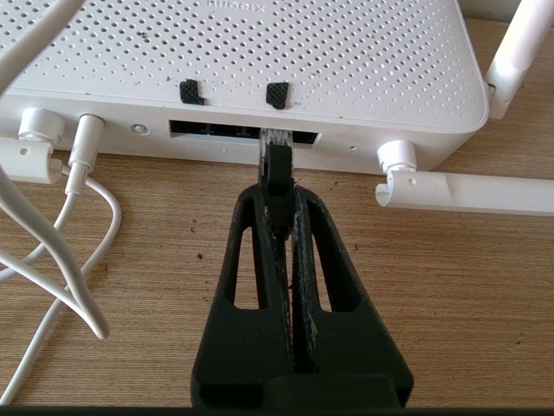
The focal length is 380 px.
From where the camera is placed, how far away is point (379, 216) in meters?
0.16

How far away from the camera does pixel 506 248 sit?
0.17 m

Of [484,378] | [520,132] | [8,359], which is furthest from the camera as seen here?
[520,132]

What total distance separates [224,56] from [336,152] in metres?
0.06

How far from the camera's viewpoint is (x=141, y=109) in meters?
0.12

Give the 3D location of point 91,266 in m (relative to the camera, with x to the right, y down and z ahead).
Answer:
(-0.066, 0.021, 0.129)

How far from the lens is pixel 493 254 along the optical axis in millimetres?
164

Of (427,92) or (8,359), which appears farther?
(427,92)

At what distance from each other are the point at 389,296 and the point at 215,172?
8.5 cm

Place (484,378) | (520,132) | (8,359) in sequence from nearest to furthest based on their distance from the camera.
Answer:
(8,359), (484,378), (520,132)

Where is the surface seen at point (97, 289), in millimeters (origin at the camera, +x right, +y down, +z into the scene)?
(-64, 29, 128)

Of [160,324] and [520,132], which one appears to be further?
[520,132]

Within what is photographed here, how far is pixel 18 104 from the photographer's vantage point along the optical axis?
122 mm

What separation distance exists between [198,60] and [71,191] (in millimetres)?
64

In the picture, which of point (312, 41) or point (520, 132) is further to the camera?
point (520, 132)

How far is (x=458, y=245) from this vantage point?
0.16 metres

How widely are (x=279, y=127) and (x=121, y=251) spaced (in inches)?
2.89

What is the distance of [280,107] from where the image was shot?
130mm

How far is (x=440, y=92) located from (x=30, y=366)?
17.2cm

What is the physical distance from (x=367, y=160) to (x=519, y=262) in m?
0.08

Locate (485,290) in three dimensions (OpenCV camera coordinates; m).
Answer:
(0.082, 0.033, 0.156)

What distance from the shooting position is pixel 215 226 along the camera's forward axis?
0.15 meters

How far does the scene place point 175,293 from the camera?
0.435ft
